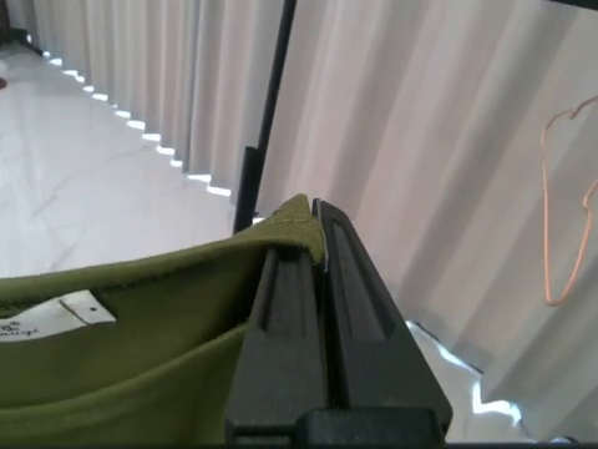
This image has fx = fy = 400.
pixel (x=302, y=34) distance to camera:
151 centimetres
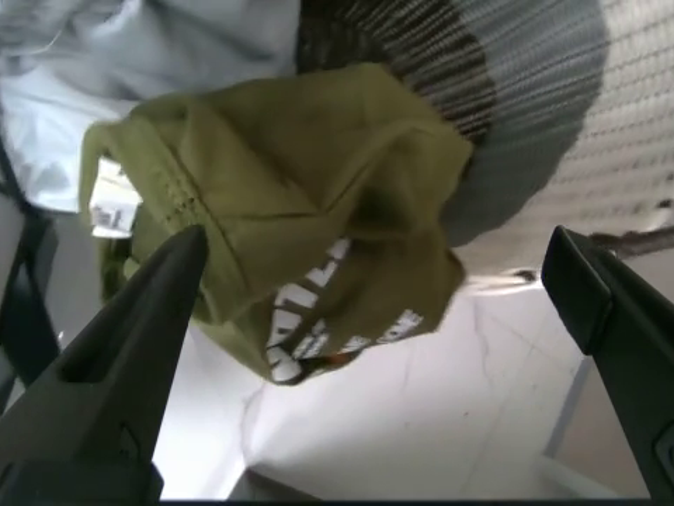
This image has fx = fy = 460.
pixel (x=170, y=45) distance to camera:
17 centimetres
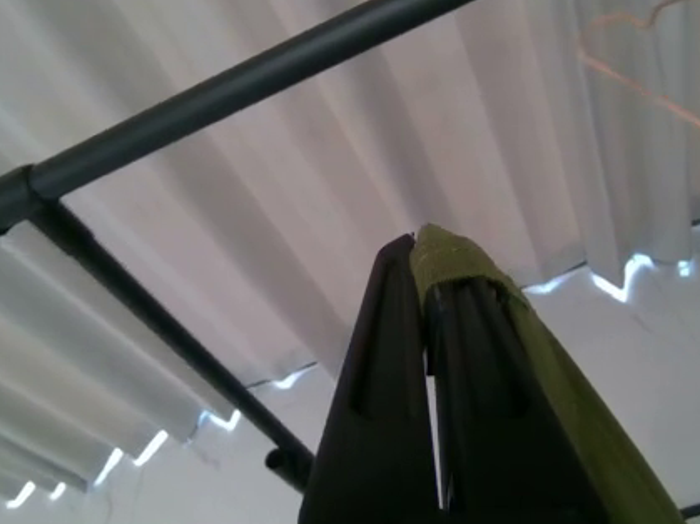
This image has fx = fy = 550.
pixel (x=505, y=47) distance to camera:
103 centimetres
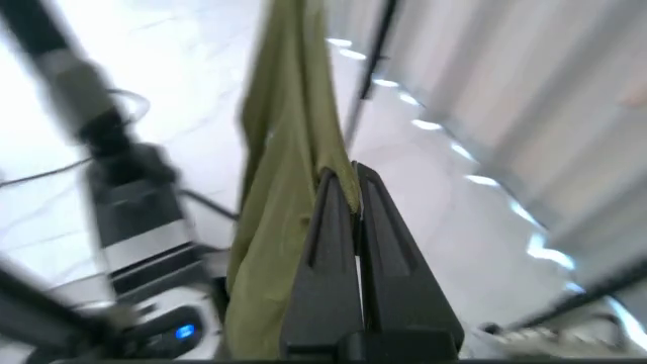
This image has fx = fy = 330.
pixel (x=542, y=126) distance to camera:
125 centimetres
